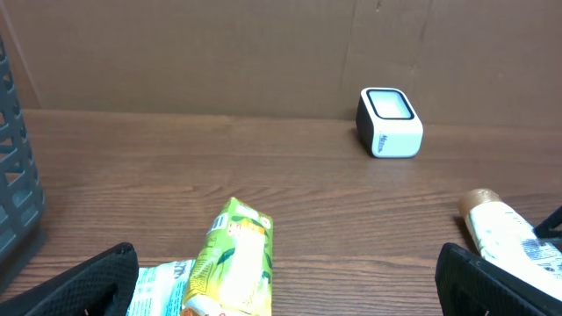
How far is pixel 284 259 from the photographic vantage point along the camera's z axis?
301 mm

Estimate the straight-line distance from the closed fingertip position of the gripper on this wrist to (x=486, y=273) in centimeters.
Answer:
5.8

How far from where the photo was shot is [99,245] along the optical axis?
30.1 cm

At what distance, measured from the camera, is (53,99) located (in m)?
0.605

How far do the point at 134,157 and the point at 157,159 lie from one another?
37 millimetres

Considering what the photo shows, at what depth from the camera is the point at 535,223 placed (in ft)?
1.224

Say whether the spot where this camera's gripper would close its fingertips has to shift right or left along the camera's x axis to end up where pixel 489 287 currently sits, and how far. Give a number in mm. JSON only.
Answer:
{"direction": "right", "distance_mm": 52}

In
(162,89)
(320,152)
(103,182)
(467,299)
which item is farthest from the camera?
(162,89)

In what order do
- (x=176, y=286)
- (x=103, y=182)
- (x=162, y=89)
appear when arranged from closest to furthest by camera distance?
(x=176, y=286), (x=103, y=182), (x=162, y=89)

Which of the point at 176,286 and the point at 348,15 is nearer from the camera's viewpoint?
the point at 176,286

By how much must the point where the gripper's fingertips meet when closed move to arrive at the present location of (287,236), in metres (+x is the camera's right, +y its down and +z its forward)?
(0.007, 0.056, 0.233)

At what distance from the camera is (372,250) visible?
0.318 metres

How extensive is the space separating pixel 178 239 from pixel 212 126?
295 mm

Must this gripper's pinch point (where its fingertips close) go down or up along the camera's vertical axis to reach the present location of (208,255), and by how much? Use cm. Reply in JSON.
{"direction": "down", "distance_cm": 4.7}

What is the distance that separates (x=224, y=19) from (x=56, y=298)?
560 mm

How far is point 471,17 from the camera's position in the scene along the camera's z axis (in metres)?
0.543

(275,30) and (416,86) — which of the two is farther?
(416,86)

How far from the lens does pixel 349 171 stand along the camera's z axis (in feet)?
1.496

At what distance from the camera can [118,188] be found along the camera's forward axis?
0.384 metres

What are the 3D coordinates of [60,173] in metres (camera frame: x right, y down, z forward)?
(-0.318, 0.021, 0.405)

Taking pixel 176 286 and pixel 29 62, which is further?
pixel 29 62

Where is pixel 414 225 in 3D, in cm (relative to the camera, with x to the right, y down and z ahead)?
(16.7, 8.4, 35.8)

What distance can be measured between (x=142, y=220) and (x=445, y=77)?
2.050 ft

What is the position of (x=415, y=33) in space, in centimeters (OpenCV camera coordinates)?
(26.2, -24.5, 55.5)

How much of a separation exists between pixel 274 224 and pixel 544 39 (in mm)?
661

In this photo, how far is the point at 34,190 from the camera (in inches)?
10.59

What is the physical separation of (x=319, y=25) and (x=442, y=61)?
26.8 centimetres
